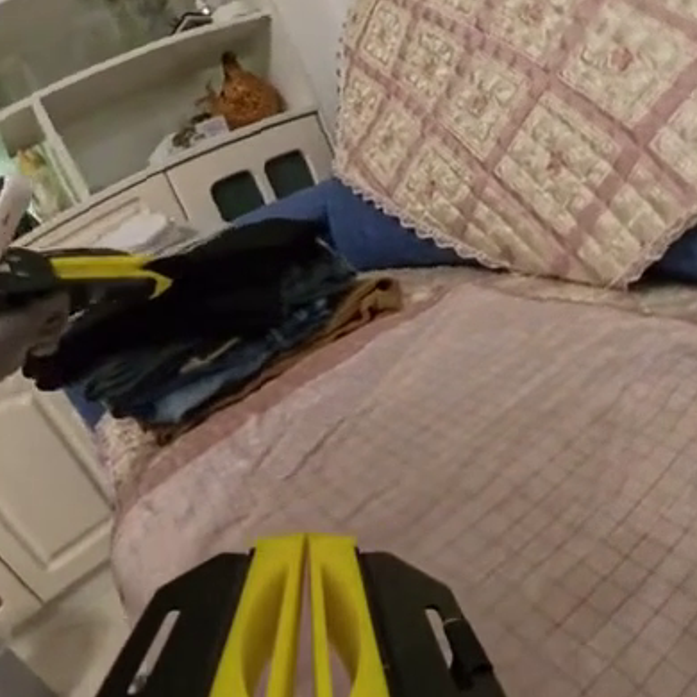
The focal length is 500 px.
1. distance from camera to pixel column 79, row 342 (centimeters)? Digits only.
66.9
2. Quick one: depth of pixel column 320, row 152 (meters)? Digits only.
1.703
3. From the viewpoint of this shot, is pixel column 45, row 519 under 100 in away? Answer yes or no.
Yes
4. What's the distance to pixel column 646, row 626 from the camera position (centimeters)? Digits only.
21.1
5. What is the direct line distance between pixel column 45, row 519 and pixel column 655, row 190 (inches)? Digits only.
68.4
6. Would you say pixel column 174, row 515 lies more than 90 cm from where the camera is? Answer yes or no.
No
